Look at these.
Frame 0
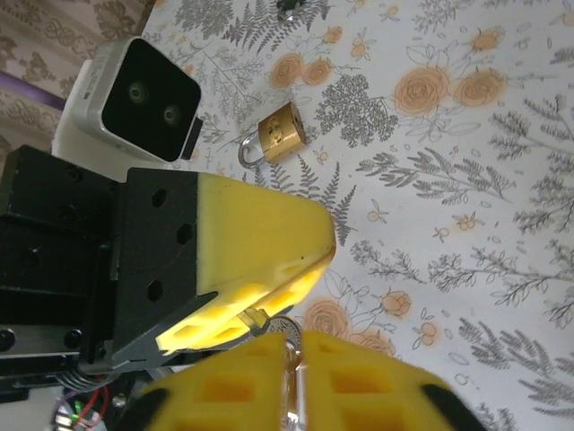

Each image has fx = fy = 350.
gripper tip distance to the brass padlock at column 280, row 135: 0.248m
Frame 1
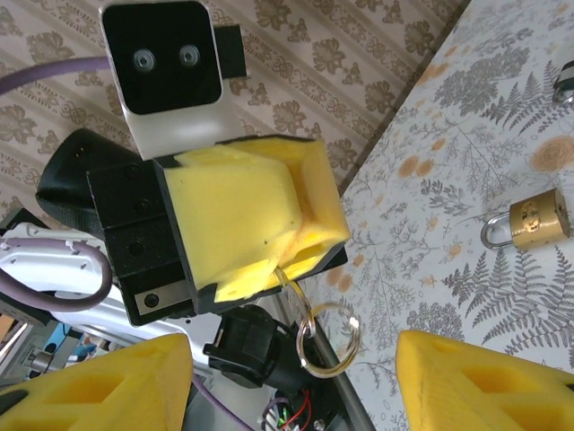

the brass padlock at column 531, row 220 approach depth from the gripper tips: 0.198m
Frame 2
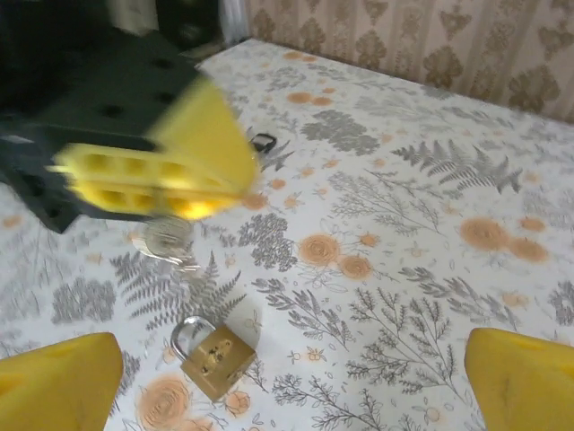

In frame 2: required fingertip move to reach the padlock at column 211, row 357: left 0.062m, down 0.147m and forward 0.134m
